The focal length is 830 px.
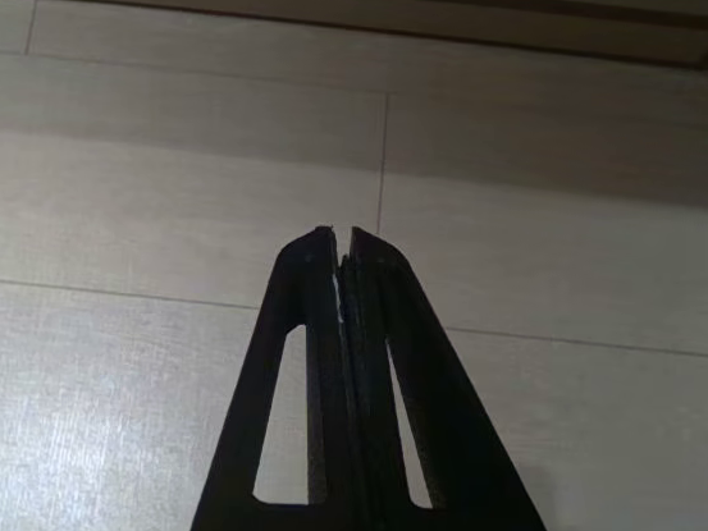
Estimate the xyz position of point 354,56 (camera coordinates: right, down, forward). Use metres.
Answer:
(-0.003, -0.177, 0.714)

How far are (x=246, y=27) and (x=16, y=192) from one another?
0.238 meters

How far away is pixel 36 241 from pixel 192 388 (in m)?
0.172

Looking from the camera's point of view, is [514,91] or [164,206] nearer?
[164,206]

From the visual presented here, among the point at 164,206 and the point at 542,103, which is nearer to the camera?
the point at 164,206

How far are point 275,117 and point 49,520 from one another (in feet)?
1.198

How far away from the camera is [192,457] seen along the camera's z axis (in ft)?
2.019

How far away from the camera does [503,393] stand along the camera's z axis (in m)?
0.660

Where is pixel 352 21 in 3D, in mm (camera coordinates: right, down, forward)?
(-4, -205, 706)

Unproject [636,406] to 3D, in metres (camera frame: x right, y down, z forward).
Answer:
(0.218, 0.110, 0.672)

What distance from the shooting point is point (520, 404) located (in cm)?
66.0

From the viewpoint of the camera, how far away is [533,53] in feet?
2.416

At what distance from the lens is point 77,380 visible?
24.31 inches

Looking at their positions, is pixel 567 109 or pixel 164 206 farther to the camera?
pixel 567 109

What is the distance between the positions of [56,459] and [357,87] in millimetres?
386

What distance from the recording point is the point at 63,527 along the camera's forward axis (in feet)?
1.931

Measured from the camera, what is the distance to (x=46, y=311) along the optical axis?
628mm

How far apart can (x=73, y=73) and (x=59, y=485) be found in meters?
0.336

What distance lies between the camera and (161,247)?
0.653m

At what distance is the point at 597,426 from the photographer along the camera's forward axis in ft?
2.177

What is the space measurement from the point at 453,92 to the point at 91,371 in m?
0.376
